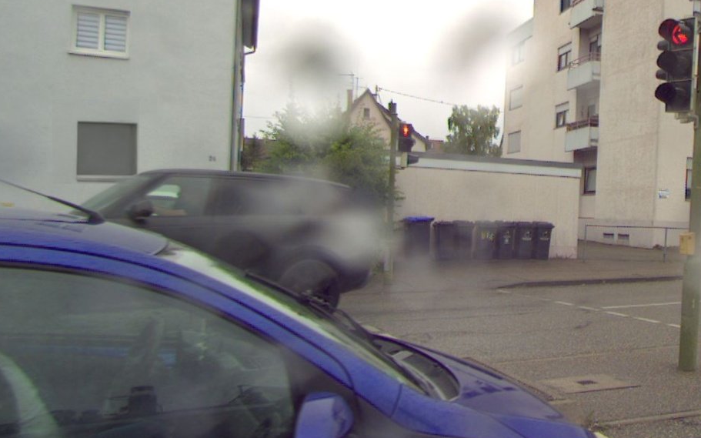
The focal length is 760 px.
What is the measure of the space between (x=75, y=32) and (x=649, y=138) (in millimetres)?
18838

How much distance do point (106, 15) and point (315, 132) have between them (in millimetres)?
7268

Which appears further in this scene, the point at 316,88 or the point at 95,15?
the point at 95,15

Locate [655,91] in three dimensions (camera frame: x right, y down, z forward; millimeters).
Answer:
(2704, -1103, 6404)

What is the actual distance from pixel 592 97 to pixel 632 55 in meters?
4.78

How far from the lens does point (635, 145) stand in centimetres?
2782

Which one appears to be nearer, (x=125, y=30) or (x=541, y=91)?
(x=125, y=30)

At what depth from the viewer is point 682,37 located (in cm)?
626

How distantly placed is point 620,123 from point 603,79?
2643mm

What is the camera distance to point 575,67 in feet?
107

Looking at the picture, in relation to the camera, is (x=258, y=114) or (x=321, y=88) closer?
(x=321, y=88)

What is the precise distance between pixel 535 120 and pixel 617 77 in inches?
357

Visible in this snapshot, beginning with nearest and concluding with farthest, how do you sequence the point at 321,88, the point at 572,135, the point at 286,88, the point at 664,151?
the point at 321,88 < the point at 664,151 < the point at 572,135 < the point at 286,88

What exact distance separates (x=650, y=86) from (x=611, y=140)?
24.8m

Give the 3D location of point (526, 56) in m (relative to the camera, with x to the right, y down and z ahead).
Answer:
(10.82, -9.69, 45.62)

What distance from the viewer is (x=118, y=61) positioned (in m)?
20.4

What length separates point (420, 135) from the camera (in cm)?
7423

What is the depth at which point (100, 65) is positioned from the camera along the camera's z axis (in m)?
20.4

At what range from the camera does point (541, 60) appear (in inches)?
1490

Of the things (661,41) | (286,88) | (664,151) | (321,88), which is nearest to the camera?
(661,41)

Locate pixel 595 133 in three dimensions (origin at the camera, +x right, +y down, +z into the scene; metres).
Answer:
(10.48, -3.55, 31.19)

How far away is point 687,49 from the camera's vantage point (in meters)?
6.25

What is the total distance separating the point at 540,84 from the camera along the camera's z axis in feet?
124
